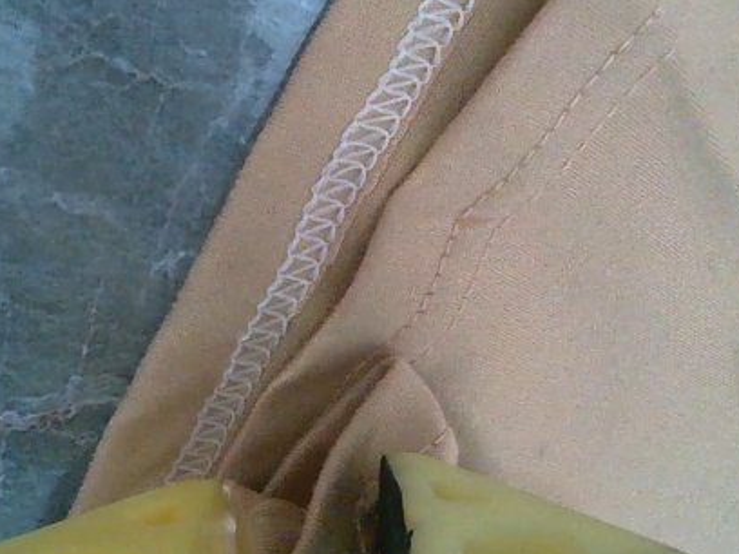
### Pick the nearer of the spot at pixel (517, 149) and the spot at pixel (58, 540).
The spot at pixel (58, 540)

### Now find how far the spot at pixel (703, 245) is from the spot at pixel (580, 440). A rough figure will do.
4 cm

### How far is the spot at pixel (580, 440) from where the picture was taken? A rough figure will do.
13 cm

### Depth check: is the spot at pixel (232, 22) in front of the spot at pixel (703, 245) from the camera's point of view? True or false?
True

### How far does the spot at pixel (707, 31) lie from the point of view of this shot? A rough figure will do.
10 cm

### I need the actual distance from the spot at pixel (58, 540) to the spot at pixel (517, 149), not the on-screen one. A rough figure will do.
7 cm

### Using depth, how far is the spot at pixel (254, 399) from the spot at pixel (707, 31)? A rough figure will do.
8 cm

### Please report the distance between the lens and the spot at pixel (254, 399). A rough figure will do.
10 cm

